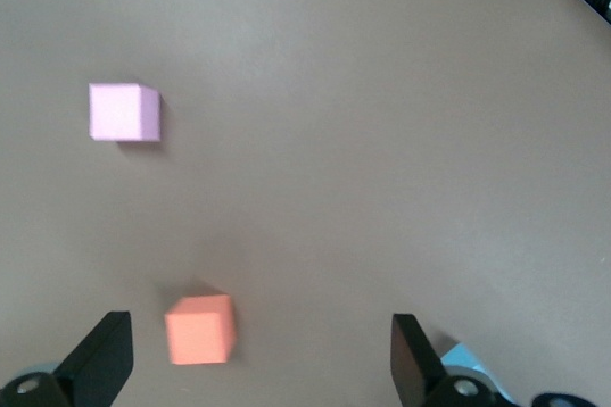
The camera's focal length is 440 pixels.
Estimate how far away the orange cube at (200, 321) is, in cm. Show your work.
Physical span ≈ 8.2 cm
Edges: (198, 296), (204, 364)
Span in the image = √((204 - 198)² + (364 - 296)²) = 68 px
Distance from the camera = focal length · physical span / span in the image = 440 · 8.2 / 68 = 53.1 cm
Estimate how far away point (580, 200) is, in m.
0.53
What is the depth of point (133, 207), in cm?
57.2
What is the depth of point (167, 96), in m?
0.56
